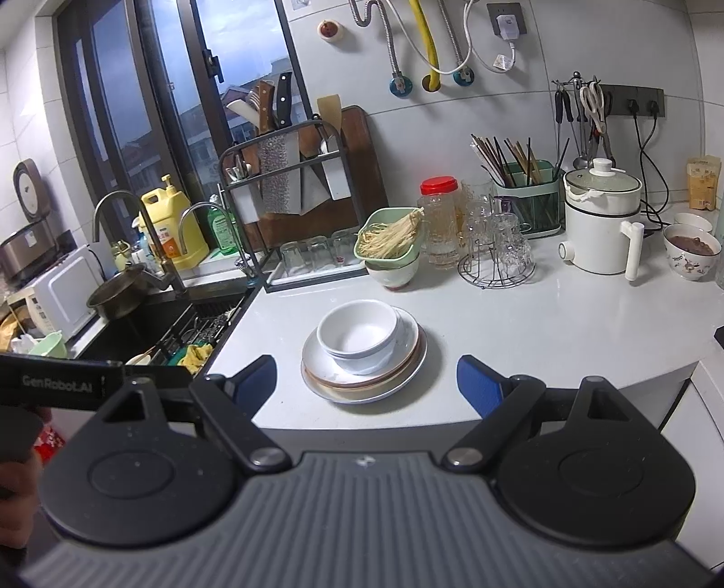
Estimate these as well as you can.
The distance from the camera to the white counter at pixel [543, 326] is 19.5 in.
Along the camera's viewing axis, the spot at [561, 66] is 24.2 in out.
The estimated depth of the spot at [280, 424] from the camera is 17.7 in.
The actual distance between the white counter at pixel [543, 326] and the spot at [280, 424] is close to 17.5 in.
